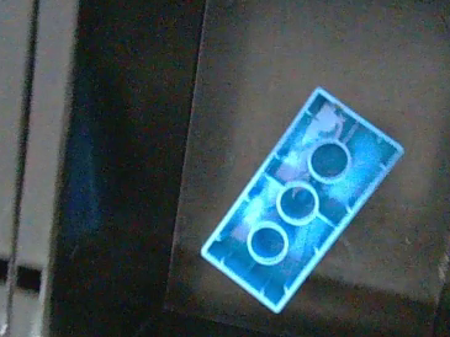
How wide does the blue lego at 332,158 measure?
It's about 3.2 centimetres across.
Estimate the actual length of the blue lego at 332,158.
6.3 centimetres or so.
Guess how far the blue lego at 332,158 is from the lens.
The camera is 14.8 centimetres from the blue lego at 332,158.
